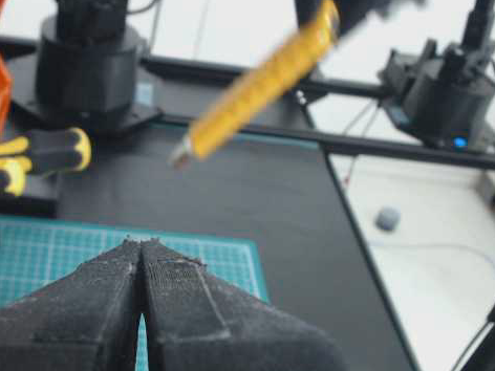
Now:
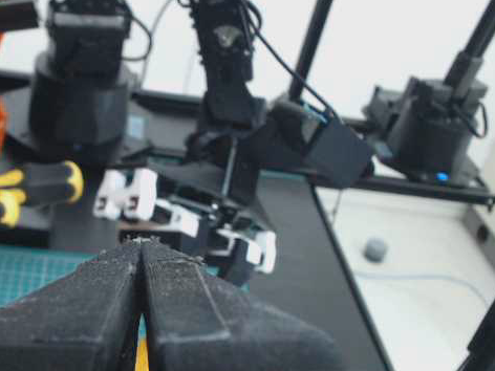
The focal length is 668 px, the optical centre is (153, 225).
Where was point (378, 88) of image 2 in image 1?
[394, 52]
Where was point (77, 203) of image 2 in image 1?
[85, 171]
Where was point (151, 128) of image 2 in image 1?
[160, 95]
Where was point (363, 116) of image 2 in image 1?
[378, 81]
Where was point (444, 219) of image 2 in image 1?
[460, 186]
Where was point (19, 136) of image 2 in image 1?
[25, 104]
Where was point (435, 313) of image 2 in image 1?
[448, 282]
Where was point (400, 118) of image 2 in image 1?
[416, 83]
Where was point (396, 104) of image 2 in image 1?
[413, 67]
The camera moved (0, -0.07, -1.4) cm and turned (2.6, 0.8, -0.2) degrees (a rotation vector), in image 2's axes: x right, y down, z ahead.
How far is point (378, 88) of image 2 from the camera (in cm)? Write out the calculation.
In image 1: (394, 52)
Lens distortion: small
Without the rotation = (394, 52) rotated by (-2.6, -0.8, 0.2) degrees = (382, 86)
Parallax in x = 382 − 378 = 4 px, too small to triangulate
Depth by eye ≈ 104.9 cm
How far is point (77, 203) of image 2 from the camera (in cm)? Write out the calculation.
In image 1: (85, 171)
Lens distortion: small
Without the rotation = (85, 171) rotated by (-2.6, -0.8, 0.2) degrees = (76, 201)
Parallax in y = 201 − 203 = -2 px, too small to triangulate
Depth by eye ≈ 74.2 cm
